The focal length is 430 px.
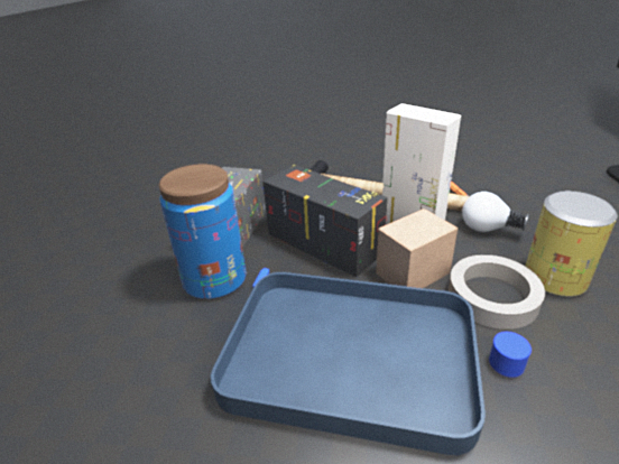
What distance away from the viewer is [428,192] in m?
0.577

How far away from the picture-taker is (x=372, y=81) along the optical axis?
4.400 feet

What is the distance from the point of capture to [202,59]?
1689 millimetres

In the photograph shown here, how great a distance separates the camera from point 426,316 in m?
0.492

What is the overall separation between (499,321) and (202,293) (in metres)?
0.348

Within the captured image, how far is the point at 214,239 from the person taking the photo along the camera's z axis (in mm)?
488

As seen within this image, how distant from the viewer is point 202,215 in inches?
18.35

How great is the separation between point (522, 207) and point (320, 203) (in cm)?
36.2

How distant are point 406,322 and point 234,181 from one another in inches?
12.71

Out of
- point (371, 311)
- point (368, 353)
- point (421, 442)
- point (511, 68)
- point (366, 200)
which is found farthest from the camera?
point (511, 68)

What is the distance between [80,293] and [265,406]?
1.047 feet

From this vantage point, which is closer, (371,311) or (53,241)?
(371,311)

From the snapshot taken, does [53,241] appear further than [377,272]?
Yes

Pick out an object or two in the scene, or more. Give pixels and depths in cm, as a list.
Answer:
- box [415, 250]: 48.7 cm
- jar [203, 230]: 47.6 cm
- tray [356, 362]: 44.5 cm

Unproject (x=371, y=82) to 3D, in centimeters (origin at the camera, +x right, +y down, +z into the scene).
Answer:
(19.8, -47.5, 133.1)

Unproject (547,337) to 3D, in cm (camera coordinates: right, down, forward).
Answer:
(26.1, 11.6, 46.2)

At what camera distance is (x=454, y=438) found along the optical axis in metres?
0.350

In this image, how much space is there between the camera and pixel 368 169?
82.0 cm
